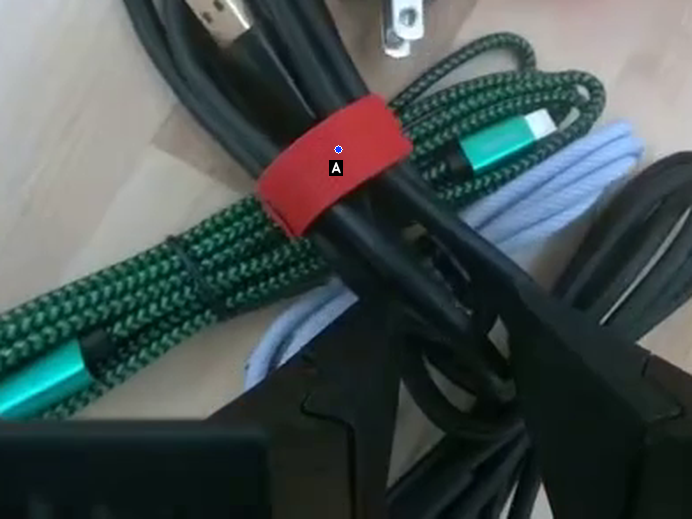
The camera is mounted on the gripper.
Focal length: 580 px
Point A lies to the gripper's left.
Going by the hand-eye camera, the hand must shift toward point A up.
